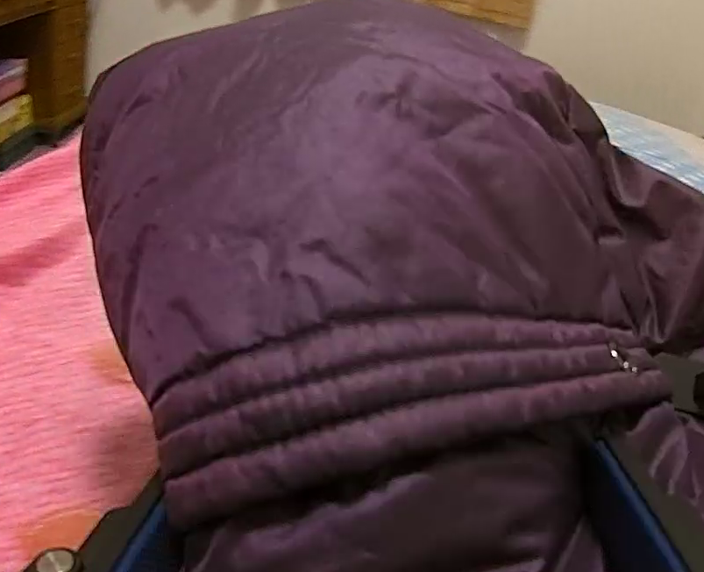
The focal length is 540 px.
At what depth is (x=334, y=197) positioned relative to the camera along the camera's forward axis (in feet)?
0.308

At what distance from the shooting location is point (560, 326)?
0.322ft

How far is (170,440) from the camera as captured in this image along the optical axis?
0.086 meters

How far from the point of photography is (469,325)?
0.295ft

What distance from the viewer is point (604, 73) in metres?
1.904

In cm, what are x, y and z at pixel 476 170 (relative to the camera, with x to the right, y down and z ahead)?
(2.4, -2.3, 10.2)

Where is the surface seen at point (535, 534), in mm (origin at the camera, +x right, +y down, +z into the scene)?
(31, 43, 82)

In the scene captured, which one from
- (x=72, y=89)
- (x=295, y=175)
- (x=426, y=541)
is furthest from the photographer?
(x=72, y=89)

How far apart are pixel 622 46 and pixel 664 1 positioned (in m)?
0.296

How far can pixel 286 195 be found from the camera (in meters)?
0.095

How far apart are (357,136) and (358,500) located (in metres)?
0.065

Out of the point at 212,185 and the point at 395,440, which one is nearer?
the point at 395,440

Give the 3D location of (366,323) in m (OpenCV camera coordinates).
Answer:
(0.002, 0.006, 0.087)

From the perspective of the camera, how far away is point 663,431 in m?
0.105

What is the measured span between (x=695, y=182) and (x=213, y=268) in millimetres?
1042

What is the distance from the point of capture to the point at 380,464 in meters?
0.079

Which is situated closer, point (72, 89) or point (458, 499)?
point (458, 499)

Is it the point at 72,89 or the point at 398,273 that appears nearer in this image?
the point at 398,273

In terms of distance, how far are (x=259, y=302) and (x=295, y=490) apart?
0.103ft

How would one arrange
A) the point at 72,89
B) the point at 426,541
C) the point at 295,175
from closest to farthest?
the point at 426,541 < the point at 295,175 < the point at 72,89

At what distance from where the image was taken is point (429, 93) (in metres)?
0.106

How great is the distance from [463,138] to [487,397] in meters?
0.052

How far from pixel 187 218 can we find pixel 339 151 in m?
0.032
